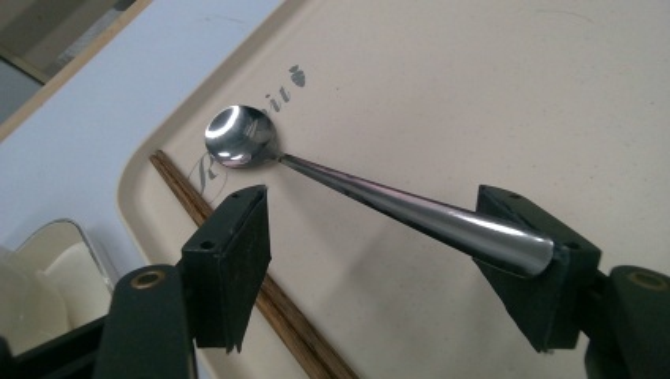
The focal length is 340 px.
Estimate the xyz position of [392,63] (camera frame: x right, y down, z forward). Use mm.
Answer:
(30, -67, 181)

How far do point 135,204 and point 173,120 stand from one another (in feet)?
0.184

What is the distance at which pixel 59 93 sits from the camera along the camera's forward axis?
310 millimetres

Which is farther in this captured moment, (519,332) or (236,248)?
(519,332)

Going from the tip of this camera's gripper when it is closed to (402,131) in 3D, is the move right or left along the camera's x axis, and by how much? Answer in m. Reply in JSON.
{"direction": "right", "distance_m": 0.026}

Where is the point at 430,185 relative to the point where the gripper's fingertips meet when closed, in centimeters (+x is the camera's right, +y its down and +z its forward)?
(3.5, 0.3, 3.7)

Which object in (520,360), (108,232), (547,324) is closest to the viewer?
(547,324)

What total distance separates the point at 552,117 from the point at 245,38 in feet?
0.600

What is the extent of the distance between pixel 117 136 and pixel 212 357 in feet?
0.611

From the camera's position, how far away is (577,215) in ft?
0.396

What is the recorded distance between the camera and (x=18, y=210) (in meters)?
0.251

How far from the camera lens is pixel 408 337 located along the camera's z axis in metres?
0.123

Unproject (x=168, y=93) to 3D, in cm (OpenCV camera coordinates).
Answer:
(-12.2, -6.9, 24.8)

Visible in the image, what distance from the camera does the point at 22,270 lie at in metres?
0.151

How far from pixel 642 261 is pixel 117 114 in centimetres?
31.4

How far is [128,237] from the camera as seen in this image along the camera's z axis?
197 mm

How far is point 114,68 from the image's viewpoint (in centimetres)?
29.4

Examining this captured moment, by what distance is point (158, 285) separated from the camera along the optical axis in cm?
6.5

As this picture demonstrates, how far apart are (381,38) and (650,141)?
0.131m

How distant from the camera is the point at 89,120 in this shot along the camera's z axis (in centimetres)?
27.0

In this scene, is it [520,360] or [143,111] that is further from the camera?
[143,111]

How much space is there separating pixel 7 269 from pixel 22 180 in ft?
0.553

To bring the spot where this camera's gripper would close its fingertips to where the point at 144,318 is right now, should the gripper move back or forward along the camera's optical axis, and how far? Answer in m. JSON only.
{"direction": "back", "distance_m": 0.051}

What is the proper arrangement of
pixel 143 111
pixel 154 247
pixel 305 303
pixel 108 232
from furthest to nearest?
pixel 143 111
pixel 108 232
pixel 154 247
pixel 305 303

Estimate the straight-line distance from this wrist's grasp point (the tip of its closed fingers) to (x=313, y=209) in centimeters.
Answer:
5.5

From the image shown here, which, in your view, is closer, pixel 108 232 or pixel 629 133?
pixel 629 133

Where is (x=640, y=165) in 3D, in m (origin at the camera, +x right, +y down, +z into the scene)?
(0.108, -0.009, 0.121)
